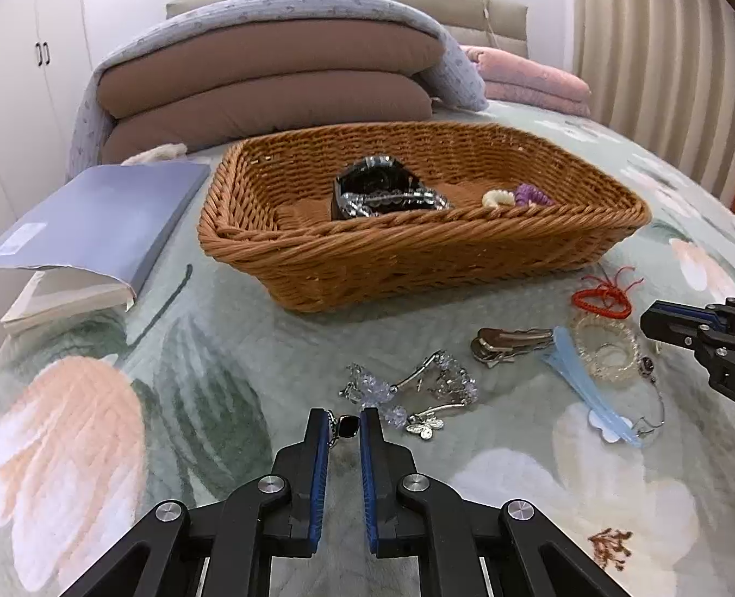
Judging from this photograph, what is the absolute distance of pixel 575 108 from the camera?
111.2cm

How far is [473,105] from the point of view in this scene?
660 millimetres

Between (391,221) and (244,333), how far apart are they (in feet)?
0.322

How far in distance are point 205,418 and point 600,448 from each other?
0.186 meters

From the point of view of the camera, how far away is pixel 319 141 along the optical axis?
0.852 feet

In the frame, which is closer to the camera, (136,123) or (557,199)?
(557,199)

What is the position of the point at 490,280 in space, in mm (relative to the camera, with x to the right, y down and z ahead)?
(76, -12, 198)

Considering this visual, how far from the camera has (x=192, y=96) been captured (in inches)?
17.17

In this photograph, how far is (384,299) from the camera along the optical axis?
7.47 inches

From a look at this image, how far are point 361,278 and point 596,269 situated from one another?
0.194 metres

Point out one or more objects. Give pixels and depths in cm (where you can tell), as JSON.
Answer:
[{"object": "wicker basket", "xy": [408, 253]}, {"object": "blue book", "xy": [98, 232], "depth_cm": 20.4}, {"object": "brown hair clip", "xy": [506, 340], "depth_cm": 15.5}, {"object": "black stone", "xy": [348, 426], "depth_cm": 12.6}, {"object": "blue clip", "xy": [587, 389], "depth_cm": 13.5}, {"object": "black watch", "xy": [381, 188], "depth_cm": 19.4}]

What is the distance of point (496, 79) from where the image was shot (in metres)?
1.021

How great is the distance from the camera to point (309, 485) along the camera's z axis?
2.86 inches

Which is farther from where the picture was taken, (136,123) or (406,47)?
(406,47)

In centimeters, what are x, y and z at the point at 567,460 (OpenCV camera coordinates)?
(8.9, 6.8, 11.6)

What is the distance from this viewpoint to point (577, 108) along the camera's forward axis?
1.113 meters

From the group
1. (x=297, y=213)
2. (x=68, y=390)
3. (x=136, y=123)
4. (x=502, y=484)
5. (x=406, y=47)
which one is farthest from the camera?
(x=406, y=47)

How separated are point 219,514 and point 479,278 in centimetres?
17.8
